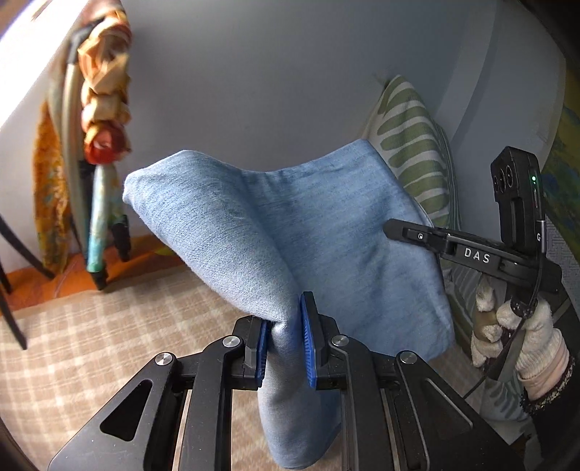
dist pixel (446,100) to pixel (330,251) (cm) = 93.6
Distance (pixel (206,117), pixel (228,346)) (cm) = 28.5
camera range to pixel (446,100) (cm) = 60.6
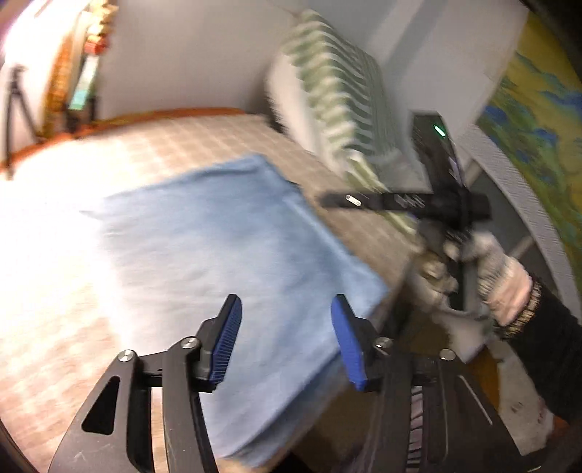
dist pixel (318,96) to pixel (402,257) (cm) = 46.2
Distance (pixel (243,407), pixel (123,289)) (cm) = 15.8
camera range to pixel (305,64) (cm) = 48.3
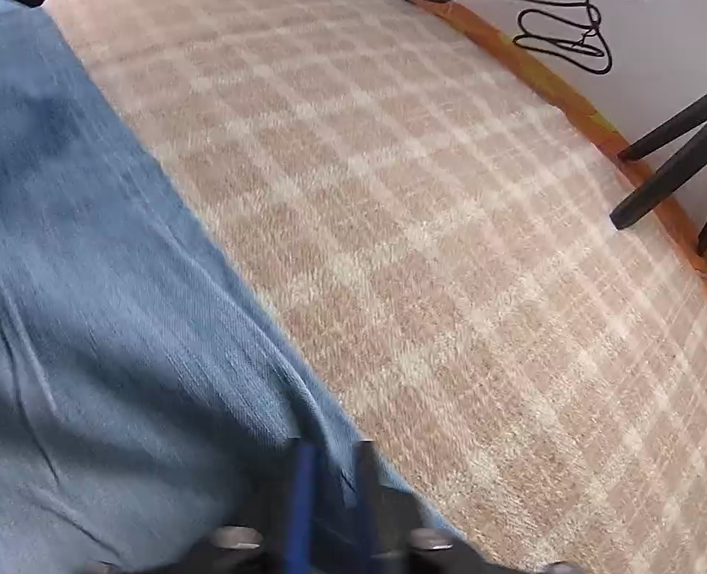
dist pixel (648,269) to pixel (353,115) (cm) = 20.8
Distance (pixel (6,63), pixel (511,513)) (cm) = 34.1
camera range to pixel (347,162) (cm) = 21.4
